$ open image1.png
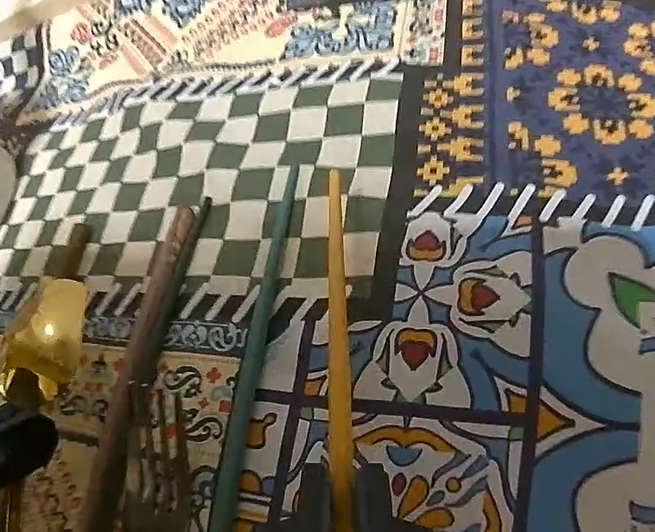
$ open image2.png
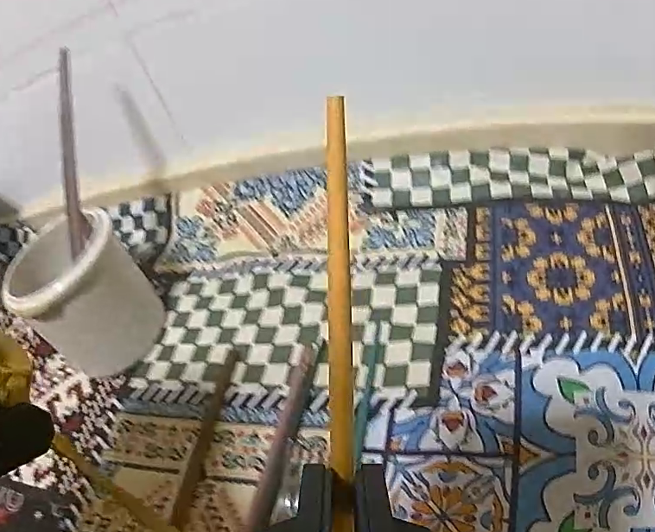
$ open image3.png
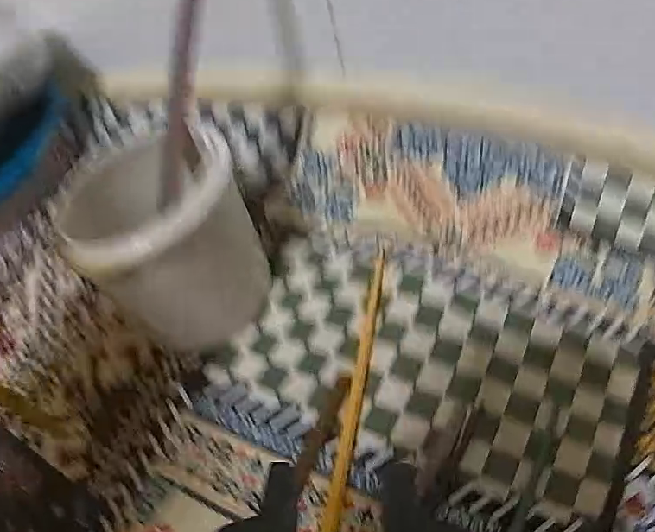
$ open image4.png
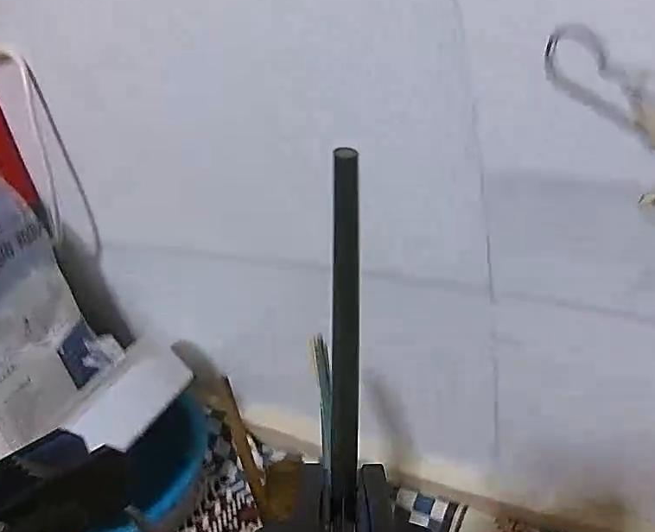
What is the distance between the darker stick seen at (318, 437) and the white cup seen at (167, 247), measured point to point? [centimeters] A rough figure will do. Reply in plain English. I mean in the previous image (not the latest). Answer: Approximately 11 centimetres.
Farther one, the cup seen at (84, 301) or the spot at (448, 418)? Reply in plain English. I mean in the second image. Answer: Probably the cup seen at (84, 301).
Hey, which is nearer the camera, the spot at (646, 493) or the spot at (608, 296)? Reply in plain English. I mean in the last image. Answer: The spot at (608, 296) is the nearer one.
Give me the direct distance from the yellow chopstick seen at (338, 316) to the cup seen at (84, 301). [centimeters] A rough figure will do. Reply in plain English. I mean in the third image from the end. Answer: 23 centimetres
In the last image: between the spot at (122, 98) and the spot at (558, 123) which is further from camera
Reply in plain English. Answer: The spot at (122, 98) is further.
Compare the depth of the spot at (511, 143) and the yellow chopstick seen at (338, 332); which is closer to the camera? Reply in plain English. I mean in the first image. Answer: Closer: the yellow chopstick seen at (338, 332)
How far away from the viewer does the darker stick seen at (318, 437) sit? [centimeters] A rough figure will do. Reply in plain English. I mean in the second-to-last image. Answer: Estimated at 24 centimetres.
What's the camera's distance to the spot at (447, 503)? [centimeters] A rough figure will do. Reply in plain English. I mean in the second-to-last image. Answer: The camera is 21 centimetres from the spot at (447, 503).
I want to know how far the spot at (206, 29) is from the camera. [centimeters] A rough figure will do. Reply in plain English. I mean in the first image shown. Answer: Close to 25 centimetres.
